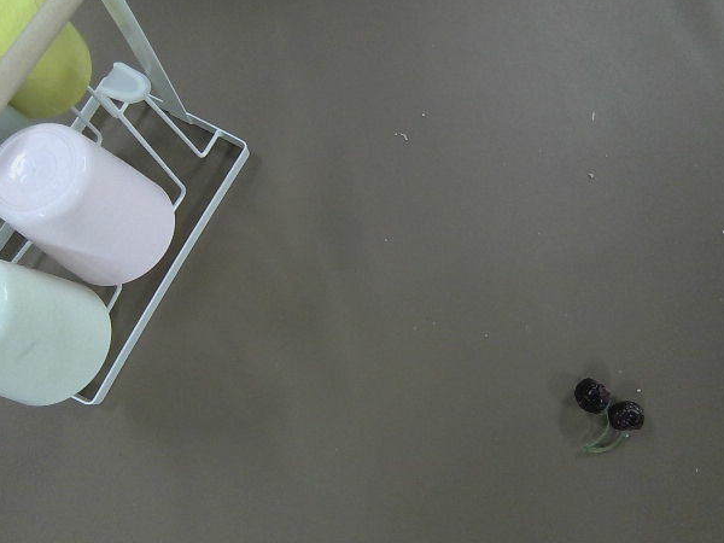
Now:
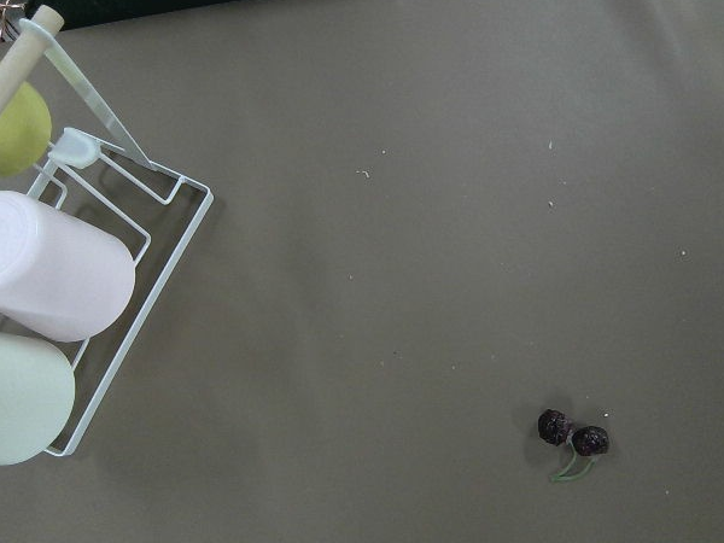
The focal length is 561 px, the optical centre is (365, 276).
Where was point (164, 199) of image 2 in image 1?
[200, 152]
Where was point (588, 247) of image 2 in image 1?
[628, 221]
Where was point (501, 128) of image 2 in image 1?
[544, 96]
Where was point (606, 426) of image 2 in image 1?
[642, 402]
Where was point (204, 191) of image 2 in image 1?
[240, 146]
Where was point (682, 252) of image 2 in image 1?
[723, 231]
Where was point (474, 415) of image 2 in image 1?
[507, 384]
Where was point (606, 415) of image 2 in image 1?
[641, 392]
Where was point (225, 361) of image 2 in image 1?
[256, 318]
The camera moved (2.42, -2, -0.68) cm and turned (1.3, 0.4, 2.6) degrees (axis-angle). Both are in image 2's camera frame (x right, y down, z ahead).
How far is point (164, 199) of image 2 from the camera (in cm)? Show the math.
In image 1: (200, 152)
Lens distortion: small
With the camera's turn undone = (200, 152) rotated by (-1.3, -0.4, -2.6) degrees = (191, 173)
Parallax in x = 191 - 164 = 27 px
Pixels from centre = 191 - 365 = -174 px
Depth = (focal length * move right - pixels from centre * move ahead) / parallax = (561 * 2.42 - (-174) * (-0.68)) / 27 = (1357.62 - 118.32) / 27 = 1239.3 / 27 = 45.9 cm
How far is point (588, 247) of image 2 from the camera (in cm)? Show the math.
In image 1: (628, 221)
Lens distortion: small
With the camera's turn undone = (628, 221) rotated by (-1.3, -0.4, -2.6) degrees = (620, 222)
Parallax in x = 620 - 588 = 32 px
Pixels from centre = 620 - 365 = 255 px
Depth = (focal length * move right - pixels from centre * move ahead) / parallax = (561 * 2.42 - 255 * (-0.68)) / 32 = (1357.62 - (-173.4)) / 32 = 1531.02 / 32 = 47.8 cm
